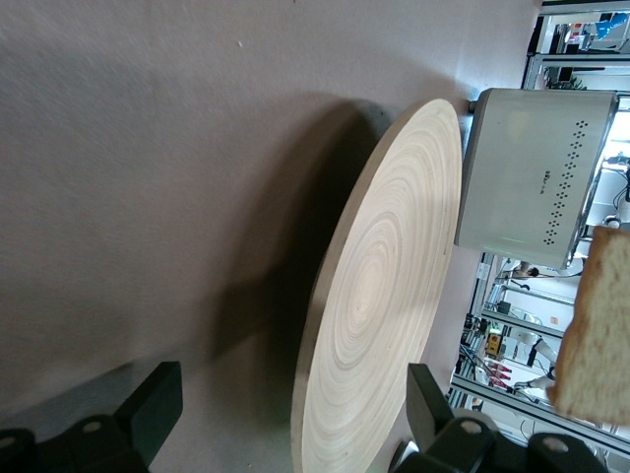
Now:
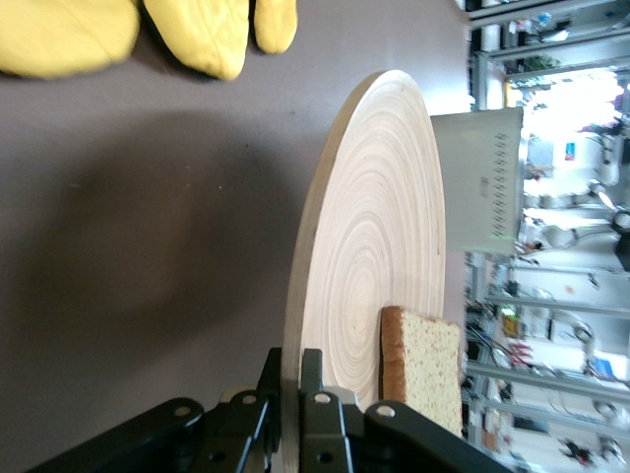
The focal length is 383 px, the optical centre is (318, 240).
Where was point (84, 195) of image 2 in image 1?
out of view
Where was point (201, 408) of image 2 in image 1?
on the gripper
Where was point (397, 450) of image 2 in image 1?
on the gripper
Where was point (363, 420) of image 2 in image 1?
on the gripper
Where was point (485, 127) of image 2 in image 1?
[567, 111]
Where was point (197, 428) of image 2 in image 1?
on the gripper
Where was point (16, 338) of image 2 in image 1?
out of view
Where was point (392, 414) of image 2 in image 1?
on the gripper
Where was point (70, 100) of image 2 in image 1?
out of view
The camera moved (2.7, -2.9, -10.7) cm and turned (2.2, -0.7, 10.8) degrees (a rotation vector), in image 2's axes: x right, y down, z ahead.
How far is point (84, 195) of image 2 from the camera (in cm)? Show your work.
Same point in image 1: out of view, so can't triangulate
Estimated depth: about 18.0 cm
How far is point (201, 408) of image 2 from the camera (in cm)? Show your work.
Same point in image 1: it moves with the camera, so can't triangulate
Estimated depth: about 11.5 cm
